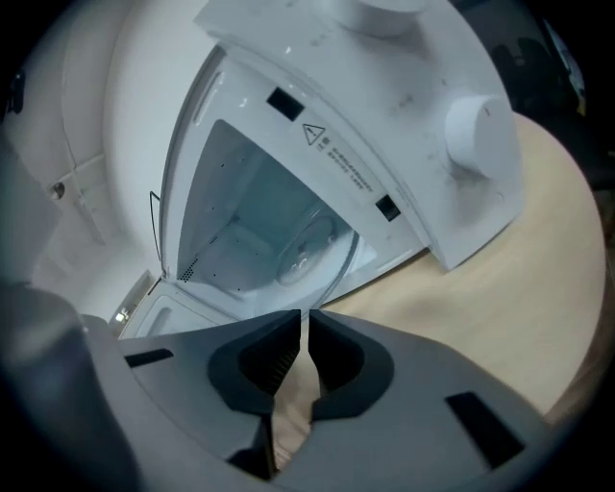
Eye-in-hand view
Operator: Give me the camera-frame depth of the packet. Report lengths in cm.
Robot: Not in frame
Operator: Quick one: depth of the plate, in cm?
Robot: 29 centimetres
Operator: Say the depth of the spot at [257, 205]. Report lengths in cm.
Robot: 40 centimetres
